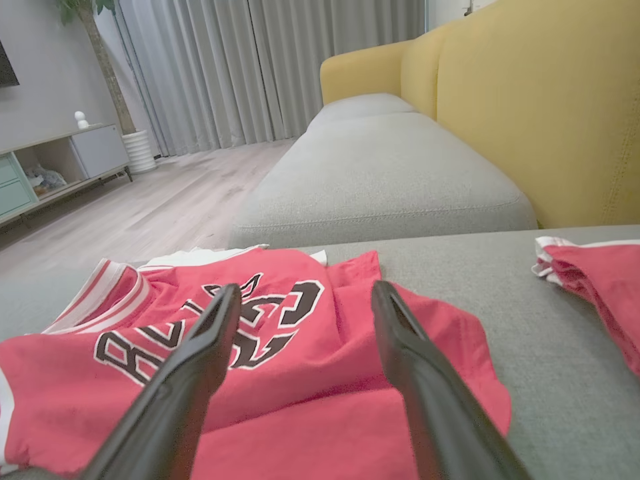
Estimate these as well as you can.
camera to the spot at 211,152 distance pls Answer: The spot at 211,152 lies at roughly 3612 millimetres from the camera.
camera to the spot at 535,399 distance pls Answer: The spot at 535,399 lies at roughly 177 millimetres from the camera.
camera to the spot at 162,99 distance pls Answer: The spot at 162,99 lies at roughly 3585 millimetres from the camera.
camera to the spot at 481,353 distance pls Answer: The spot at 481,353 lies at roughly 177 millimetres from the camera.
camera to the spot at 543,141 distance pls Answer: The spot at 543,141 lies at roughly 597 millimetres from the camera.
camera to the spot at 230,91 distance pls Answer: The spot at 230,91 lies at roughly 3503 millimetres from the camera.
